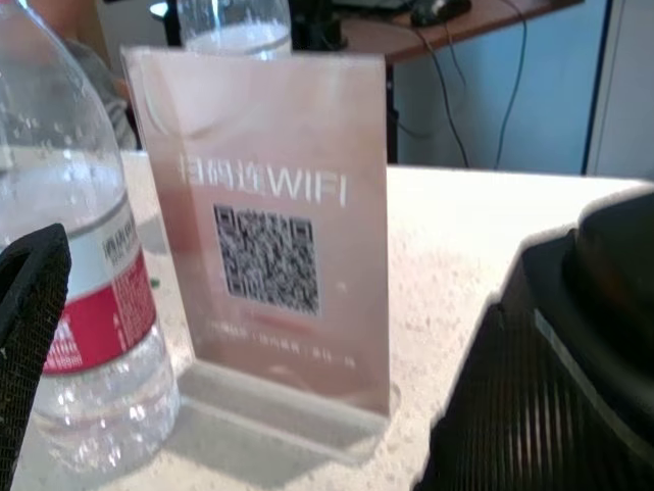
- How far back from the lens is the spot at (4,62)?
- 19.4 centimeters
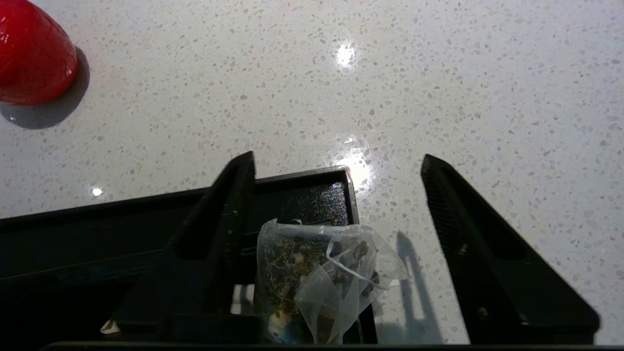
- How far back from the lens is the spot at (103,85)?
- 24.5 centimeters
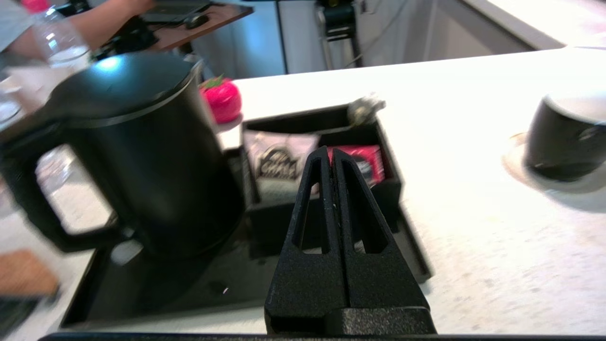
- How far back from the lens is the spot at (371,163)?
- 36.0 centimeters
